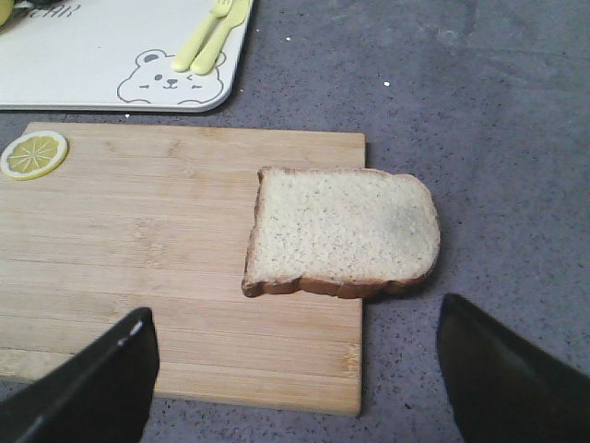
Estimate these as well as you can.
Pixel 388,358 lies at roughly 31.1 centimeters from the camera.
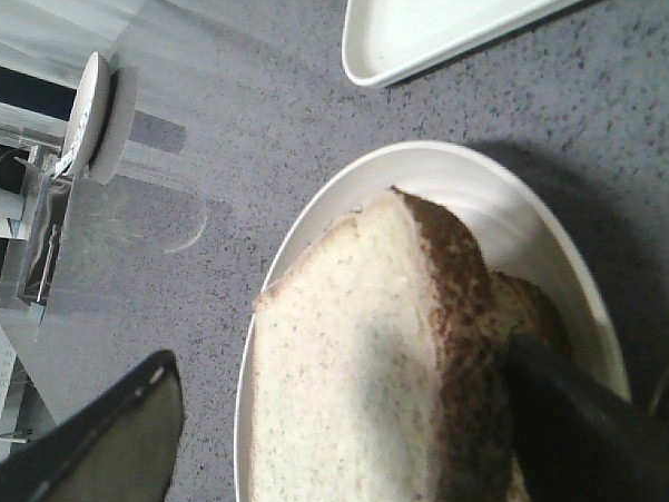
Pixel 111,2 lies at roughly 86.5 centimeters from the camera.
